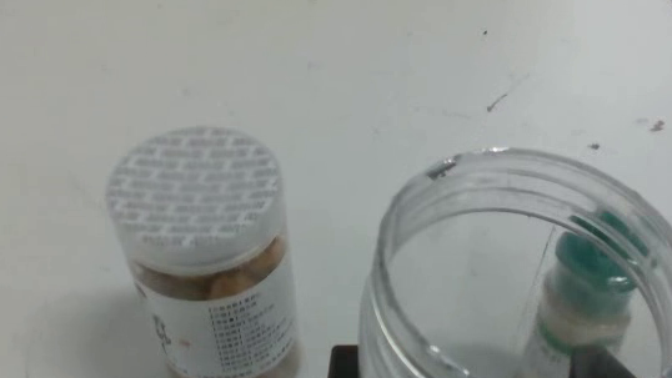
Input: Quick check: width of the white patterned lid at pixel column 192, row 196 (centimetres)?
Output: Somewhere near 6 centimetres.
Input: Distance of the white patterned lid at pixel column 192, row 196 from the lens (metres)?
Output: Somewhere near 0.27 metres.
